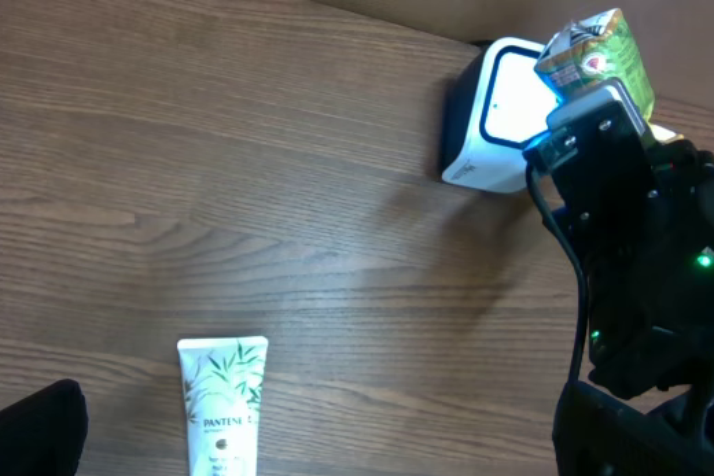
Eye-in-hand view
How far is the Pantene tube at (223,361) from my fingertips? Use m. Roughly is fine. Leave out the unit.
0.31
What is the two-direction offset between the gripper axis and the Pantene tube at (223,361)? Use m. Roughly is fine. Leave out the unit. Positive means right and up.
[-0.08, -0.18]
